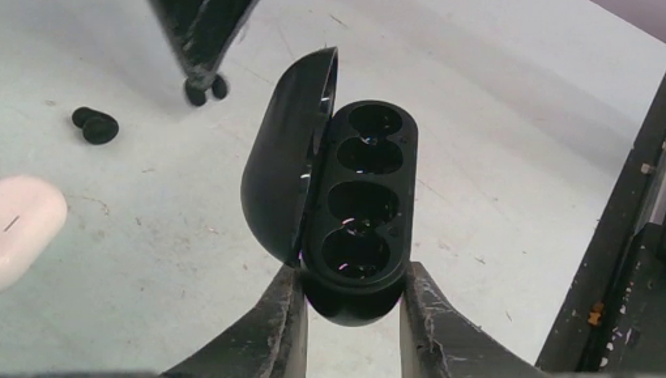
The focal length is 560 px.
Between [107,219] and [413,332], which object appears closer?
[413,332]

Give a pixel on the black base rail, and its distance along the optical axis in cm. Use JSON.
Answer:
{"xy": [662, 245], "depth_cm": 38.6}

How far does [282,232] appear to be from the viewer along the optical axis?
11.6 cm

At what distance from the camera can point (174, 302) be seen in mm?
284

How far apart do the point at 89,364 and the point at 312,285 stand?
0.178 metres

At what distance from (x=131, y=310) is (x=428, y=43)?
0.347 metres

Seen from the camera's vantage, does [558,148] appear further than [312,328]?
Yes

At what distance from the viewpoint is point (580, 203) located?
16.07 inches

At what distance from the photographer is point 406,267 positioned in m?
0.124

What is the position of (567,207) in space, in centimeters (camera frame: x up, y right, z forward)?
(-1.4, 17.3, 40.1)

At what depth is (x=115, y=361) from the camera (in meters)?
0.258

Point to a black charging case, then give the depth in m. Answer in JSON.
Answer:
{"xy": [361, 198], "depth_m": 0.136}

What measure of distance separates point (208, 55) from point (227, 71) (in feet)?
0.291

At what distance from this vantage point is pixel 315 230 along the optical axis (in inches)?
4.95

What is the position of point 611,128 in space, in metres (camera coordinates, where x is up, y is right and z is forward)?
(0.054, 0.250, 0.487)

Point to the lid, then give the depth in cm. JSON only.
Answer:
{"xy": [280, 158], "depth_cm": 11.9}

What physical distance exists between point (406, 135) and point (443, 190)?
243 mm

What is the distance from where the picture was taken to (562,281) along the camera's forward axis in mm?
353

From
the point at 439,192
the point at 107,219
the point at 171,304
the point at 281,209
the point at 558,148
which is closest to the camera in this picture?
the point at 281,209

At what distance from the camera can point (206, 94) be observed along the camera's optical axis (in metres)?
0.388
